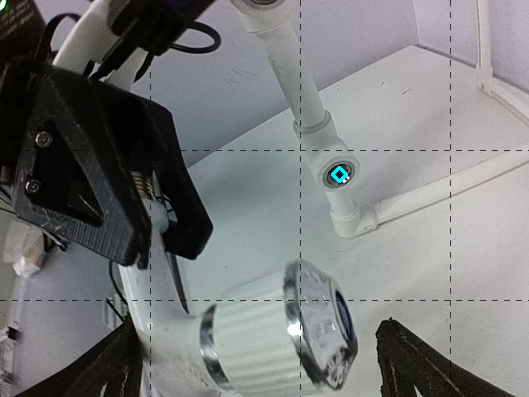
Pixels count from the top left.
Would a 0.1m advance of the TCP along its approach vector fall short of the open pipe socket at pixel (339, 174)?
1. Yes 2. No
1. Yes
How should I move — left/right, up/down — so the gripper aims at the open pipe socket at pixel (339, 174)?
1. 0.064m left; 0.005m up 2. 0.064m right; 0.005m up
2. 0.064m right; 0.005m up
